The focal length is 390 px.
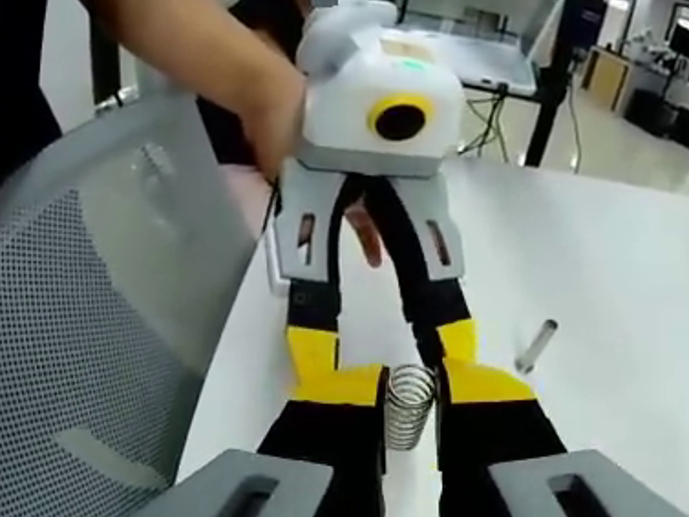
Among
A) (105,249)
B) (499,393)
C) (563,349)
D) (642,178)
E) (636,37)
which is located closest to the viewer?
(499,393)

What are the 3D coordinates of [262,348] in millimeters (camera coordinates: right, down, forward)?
(-66, 72, 299)

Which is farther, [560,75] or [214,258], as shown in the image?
[560,75]

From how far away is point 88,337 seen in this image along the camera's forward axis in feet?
0.68

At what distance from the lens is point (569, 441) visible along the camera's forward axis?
9.40 inches

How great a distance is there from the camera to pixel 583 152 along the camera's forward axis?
2795mm

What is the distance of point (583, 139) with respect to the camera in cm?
301.5

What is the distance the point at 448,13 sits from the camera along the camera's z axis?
4613 mm

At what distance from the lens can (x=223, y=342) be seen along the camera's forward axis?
29.8cm

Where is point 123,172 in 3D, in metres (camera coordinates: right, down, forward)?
(-0.165, -0.056, 0.249)

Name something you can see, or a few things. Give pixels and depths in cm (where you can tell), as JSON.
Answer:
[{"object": "spring", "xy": [412, 408], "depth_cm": 11.9}, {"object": "mesh chair", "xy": [39, 315]}]

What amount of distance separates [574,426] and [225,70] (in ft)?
1.21

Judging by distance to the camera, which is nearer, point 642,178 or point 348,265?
point 348,265

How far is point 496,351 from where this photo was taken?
1.016 ft

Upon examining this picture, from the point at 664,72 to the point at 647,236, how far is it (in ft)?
16.36

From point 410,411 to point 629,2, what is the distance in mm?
6829

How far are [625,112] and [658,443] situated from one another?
517.7 cm

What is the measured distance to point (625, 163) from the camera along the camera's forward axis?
8.933 feet
